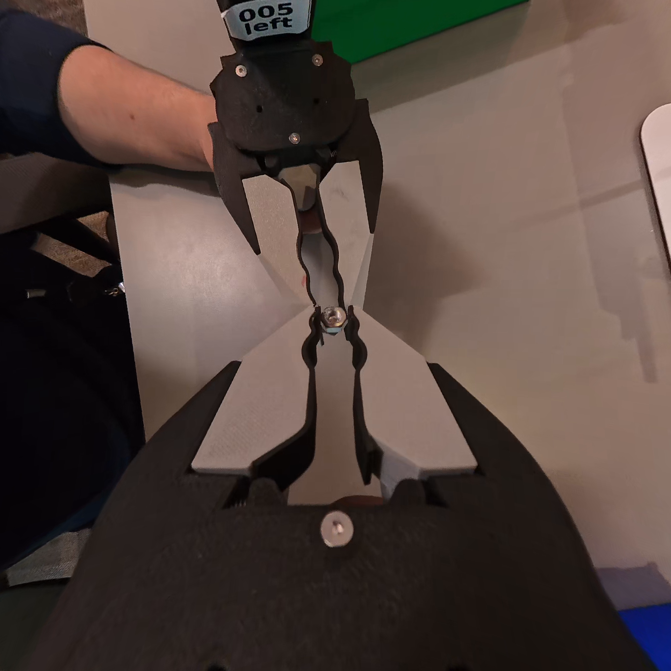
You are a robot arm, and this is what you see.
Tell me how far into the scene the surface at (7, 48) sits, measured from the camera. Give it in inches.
~8.5 in
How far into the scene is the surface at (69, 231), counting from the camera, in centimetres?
~44.0 cm
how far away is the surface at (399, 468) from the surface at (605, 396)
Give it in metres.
~0.291 m
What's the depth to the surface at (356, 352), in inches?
~4.3 in
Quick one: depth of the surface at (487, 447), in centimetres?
~6.8 cm
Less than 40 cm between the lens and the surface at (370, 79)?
Yes
